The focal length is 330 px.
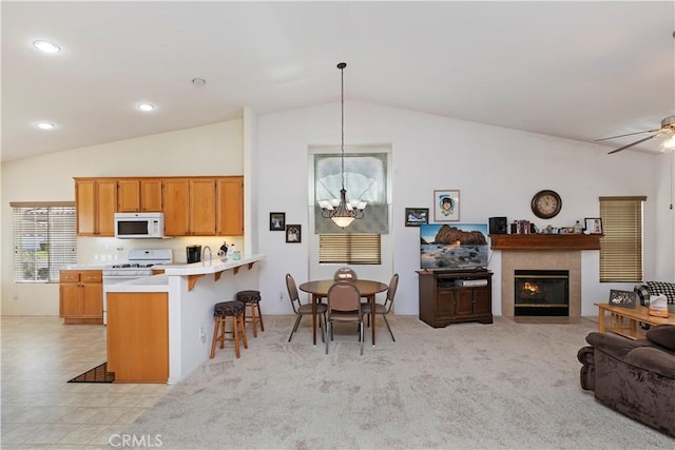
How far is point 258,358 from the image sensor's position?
362 cm

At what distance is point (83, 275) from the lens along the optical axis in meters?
5.11

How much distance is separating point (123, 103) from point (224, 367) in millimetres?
3594

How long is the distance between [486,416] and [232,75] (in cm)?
438

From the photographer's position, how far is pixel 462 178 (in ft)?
18.4

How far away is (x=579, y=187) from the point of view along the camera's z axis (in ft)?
18.0

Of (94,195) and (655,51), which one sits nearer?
(655,51)

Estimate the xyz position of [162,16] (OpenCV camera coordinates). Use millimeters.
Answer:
(-1462, -1749, 2734)

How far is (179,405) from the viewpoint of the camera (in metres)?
2.66

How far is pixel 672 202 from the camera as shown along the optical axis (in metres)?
5.09

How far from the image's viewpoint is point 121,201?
17.7 ft

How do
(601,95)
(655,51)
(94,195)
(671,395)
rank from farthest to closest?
(94,195), (601,95), (655,51), (671,395)

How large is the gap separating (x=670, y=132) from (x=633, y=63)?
73 cm

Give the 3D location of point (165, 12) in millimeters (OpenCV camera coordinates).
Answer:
(-1418, -1752, 2686)

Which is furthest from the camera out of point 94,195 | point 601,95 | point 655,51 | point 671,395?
point 94,195

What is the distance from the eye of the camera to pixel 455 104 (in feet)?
16.4

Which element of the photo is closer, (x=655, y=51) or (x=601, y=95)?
(x=655, y=51)

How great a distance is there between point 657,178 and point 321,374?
622 cm

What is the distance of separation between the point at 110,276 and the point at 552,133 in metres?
7.40

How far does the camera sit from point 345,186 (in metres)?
5.77

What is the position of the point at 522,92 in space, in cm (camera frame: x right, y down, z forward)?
(236, -169, 416)

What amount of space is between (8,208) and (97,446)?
19.0 feet

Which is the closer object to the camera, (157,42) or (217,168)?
(157,42)
